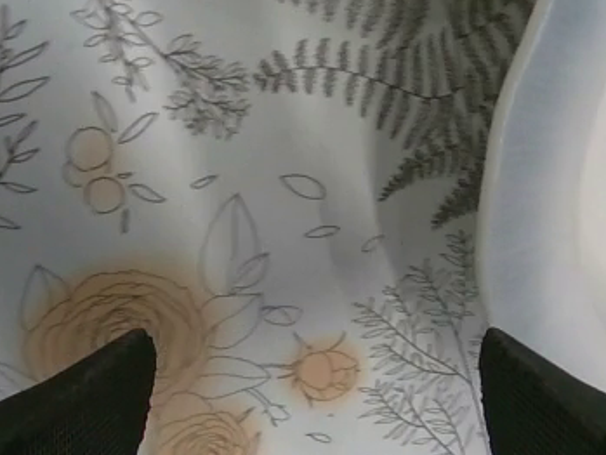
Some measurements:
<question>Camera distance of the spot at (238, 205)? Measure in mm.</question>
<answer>160 millimetres</answer>
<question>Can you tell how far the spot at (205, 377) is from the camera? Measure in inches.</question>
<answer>6.9 inches</answer>
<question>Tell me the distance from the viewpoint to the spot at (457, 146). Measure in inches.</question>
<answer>6.9 inches</answer>
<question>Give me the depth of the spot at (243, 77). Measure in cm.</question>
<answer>15.0 centimetres</answer>
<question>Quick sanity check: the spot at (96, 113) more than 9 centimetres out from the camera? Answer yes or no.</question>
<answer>yes</answer>
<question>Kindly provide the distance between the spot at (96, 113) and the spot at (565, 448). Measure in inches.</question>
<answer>4.2 inches</answer>
